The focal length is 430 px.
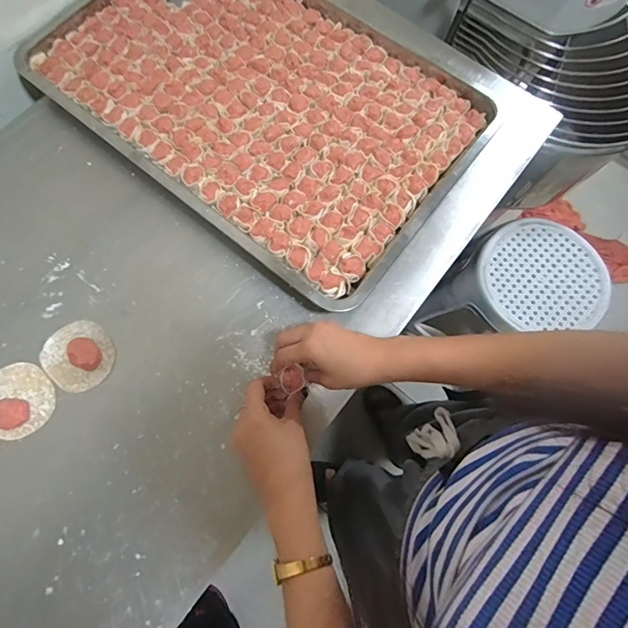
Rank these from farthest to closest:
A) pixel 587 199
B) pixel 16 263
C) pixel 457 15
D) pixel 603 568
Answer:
pixel 587 199 → pixel 457 15 → pixel 16 263 → pixel 603 568

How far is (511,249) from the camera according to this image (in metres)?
0.936

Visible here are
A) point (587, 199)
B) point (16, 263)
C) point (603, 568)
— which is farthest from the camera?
point (587, 199)

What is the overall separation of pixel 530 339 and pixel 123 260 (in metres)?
0.462

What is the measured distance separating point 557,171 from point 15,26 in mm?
1055

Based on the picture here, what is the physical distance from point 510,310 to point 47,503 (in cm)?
84.3

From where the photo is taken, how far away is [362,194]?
548 millimetres

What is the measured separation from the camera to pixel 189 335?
519mm

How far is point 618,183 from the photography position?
4.995 ft

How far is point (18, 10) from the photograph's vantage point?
0.539 metres

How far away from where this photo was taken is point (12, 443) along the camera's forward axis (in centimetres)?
47.3

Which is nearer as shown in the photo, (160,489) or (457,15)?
(160,489)

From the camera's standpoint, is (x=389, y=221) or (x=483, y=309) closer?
(x=389, y=221)

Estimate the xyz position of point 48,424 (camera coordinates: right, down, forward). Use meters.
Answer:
(-0.303, 0.124, 0.481)

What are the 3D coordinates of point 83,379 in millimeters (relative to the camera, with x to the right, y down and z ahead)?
(-270, 75, 492)

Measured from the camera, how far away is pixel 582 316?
90.3 cm

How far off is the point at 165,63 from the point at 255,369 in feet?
1.488

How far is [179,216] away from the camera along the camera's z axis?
1.812 feet

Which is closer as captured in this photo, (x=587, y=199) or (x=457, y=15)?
(x=457, y=15)

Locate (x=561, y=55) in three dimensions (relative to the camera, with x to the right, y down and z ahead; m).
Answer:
(0.438, -0.461, 0.749)

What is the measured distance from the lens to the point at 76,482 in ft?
1.548

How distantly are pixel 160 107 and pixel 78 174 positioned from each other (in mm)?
146

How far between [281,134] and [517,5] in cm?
51.0
